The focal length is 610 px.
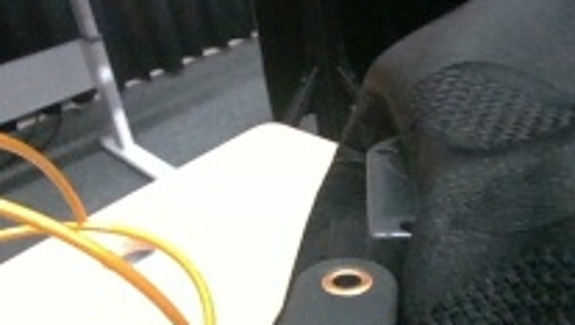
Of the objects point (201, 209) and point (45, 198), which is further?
point (45, 198)

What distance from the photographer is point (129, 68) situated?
2444 mm

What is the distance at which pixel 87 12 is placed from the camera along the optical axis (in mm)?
1790

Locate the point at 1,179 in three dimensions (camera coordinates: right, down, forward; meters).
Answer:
(-0.887, 0.053, 2.023)

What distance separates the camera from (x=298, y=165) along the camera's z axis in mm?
657

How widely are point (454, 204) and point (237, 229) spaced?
503mm

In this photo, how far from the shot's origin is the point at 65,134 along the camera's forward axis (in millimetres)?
2229

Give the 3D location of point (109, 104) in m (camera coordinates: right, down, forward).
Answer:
(-0.535, -0.179, 1.941)

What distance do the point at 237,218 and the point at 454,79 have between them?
511 millimetres

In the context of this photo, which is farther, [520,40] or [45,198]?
[45,198]

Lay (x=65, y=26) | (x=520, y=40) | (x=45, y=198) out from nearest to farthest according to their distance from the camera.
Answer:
(x=520, y=40) < (x=45, y=198) < (x=65, y=26)

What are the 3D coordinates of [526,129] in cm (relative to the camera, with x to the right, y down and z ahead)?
(3.2, -0.5, 7.8)

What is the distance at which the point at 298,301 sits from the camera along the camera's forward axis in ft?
0.242

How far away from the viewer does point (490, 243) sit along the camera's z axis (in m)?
0.069

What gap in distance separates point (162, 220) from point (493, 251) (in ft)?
1.813

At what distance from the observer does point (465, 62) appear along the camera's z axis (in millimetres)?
88

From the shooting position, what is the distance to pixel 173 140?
2.097m

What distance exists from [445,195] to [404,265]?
0.035ft

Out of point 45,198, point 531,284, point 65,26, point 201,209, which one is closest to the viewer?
point 531,284

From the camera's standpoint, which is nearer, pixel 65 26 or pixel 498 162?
pixel 498 162

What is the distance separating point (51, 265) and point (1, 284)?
1.62 inches

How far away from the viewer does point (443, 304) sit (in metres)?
0.069

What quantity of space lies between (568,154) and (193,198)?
0.575 meters
